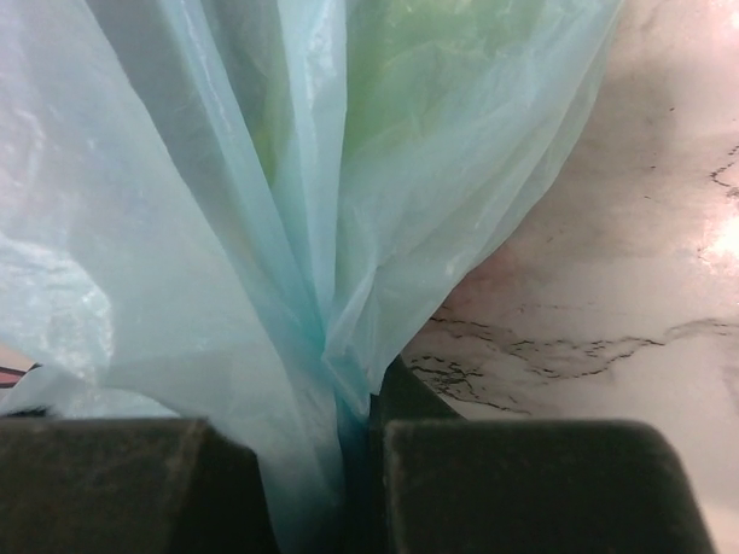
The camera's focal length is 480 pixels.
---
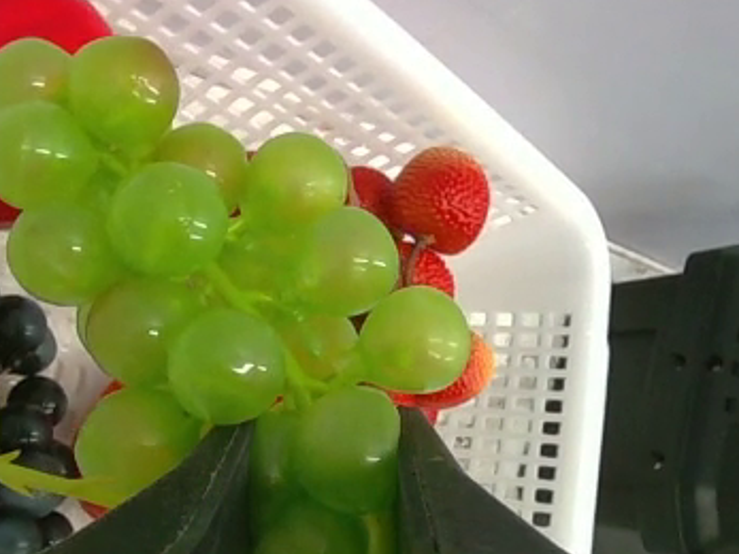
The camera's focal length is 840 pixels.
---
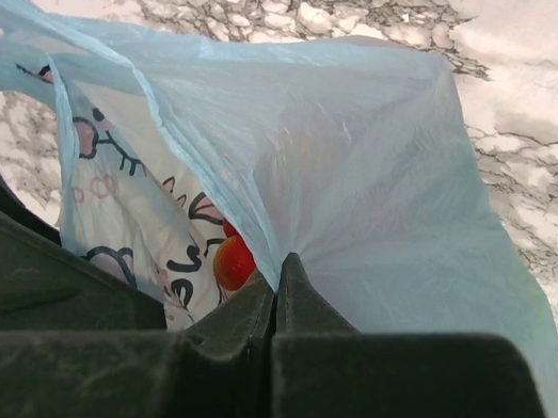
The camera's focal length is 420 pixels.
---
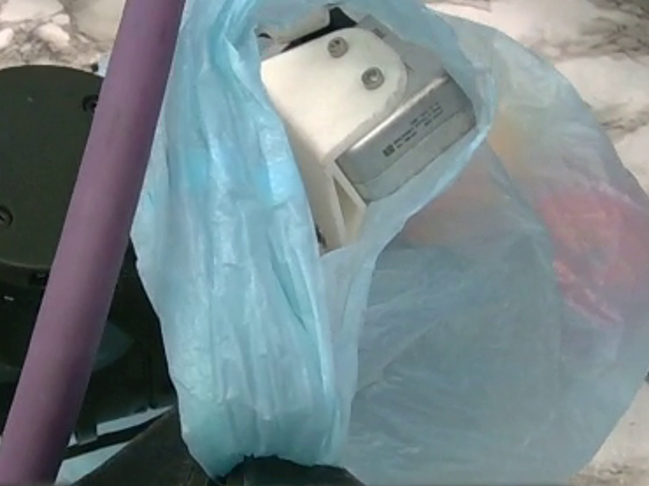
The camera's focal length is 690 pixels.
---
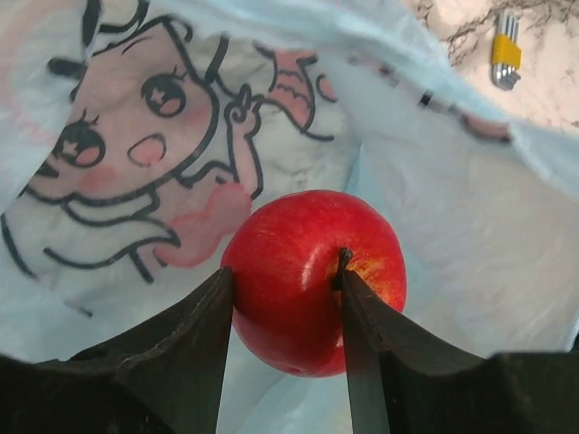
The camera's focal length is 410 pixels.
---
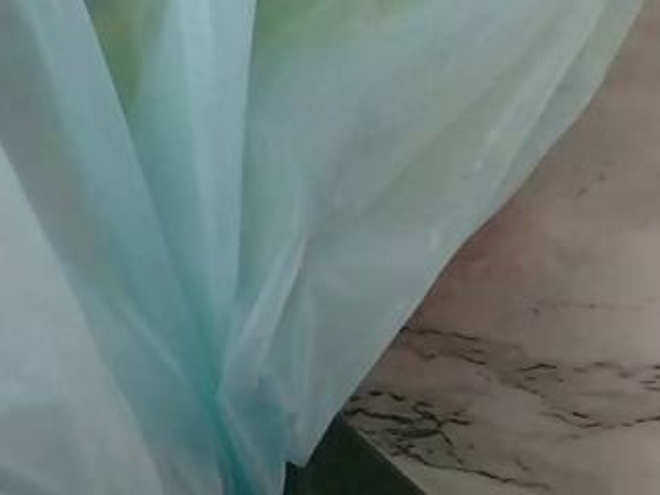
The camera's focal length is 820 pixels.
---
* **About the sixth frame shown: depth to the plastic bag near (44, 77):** 133 mm
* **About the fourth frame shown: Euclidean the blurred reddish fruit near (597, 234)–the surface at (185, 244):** 199 mm
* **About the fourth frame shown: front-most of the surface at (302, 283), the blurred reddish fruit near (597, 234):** the surface at (302, 283)
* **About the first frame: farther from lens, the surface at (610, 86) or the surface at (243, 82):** the surface at (243, 82)
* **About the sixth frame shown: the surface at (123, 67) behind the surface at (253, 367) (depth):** 25 mm
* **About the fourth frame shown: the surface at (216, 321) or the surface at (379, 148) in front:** the surface at (216, 321)
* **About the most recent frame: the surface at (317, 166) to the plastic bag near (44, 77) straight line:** 51 mm
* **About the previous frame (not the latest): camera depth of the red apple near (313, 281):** 136 mm
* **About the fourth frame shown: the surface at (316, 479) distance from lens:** 78 mm
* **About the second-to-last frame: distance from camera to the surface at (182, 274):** 235 mm
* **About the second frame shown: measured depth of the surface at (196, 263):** 146 mm
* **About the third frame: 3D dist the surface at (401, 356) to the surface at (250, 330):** 53 mm
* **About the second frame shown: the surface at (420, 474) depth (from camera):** 105 mm
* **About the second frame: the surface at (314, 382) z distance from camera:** 143 mm
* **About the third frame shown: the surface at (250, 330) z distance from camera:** 81 mm
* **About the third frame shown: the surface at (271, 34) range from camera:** 398 mm
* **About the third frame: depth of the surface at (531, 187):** 312 mm
